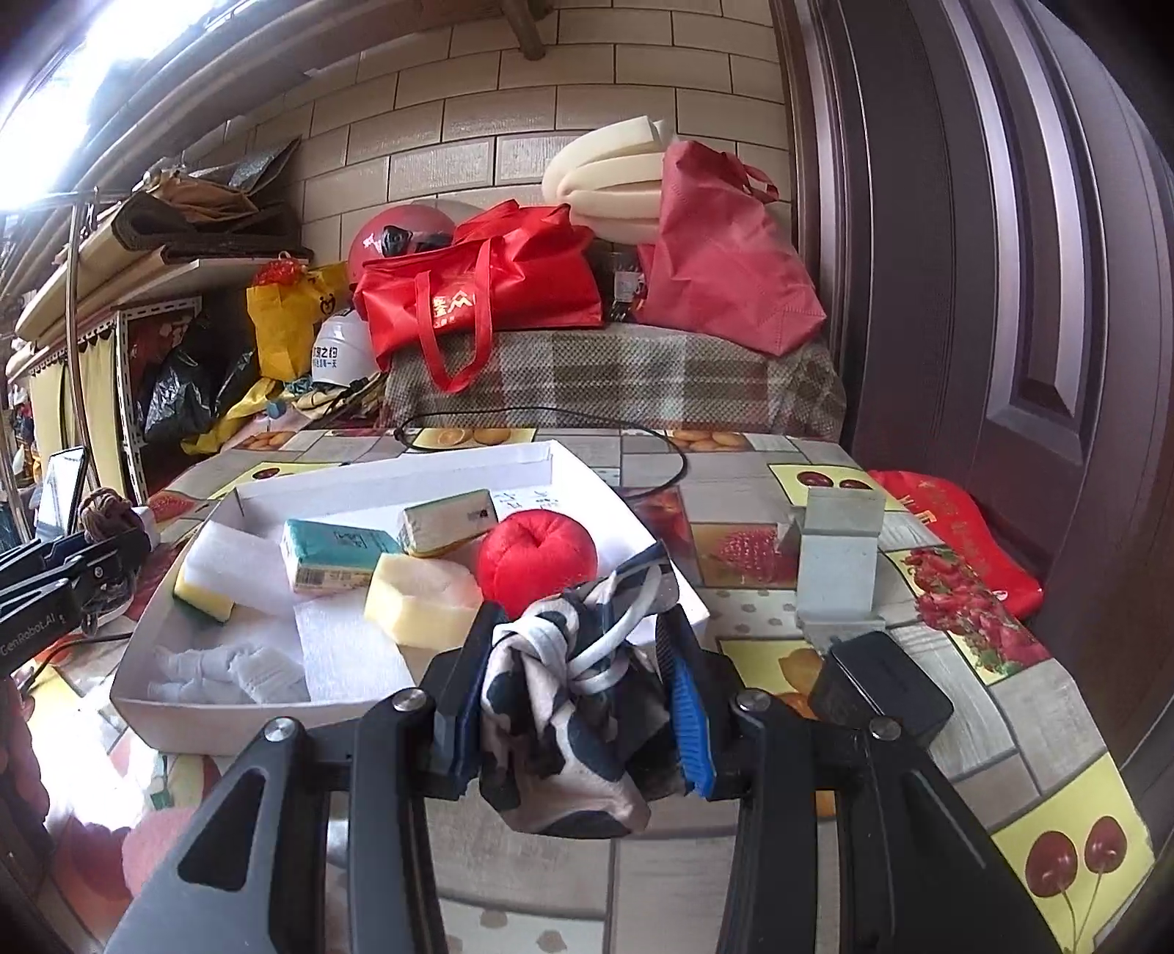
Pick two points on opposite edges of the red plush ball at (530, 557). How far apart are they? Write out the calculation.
True span ~ 6.6 cm
Edge pixels: (477, 584), (586, 530)
Apparent span = sqrt((586 - 477)**2 + (584 - 530)**2) = 122 px
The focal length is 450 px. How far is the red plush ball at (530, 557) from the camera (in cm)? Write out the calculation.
Distance = focal length * true span / apparent span = 450 * 6.6 / 122 = 24.3 cm
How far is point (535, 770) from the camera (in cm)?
7.5
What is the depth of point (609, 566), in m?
0.301
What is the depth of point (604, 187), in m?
0.615
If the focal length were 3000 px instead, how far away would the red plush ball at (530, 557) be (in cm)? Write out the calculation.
Distance = focal length * true span / apparent span = 3000 * 6.6 / 122 = 162.3 cm
